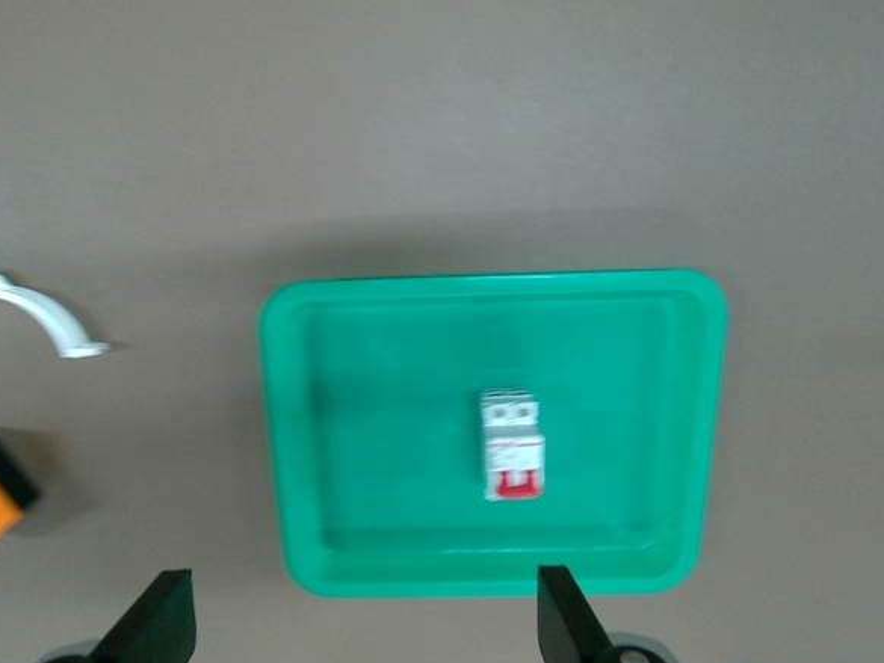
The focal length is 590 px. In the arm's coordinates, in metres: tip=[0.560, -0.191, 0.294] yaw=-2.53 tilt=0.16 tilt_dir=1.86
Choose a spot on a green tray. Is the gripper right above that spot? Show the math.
Green tray: pixel (378, 366)
Going straight down, the gripper lands at: (405, 339)
Offset right in the picture: about -0.021 m
Offset up in the picture: about -0.021 m
Picture right, in the arm's axes = (cos(yaw), sin(yaw)) = (cos(-2.53), sin(-2.53)) = (-0.819, -0.574)
Picture up, in the arm's axes = (-sin(yaw), cos(yaw)) = (0.574, -0.819)
Move = offset right * picture right + offset up * picture up = -0.021 * (-0.819, -0.574) + (-0.021) * (0.574, -0.819) = (0.005, 0.029) m
New position = tip + move = (0.560, -0.191) + (0.005, 0.029) = (0.565, -0.162) m
Length of the move = sqrt(0.005^2 + 0.029^2) = 0.029 m
Lined up (within 0.02 m)? 0.029 >= 0.02, so no
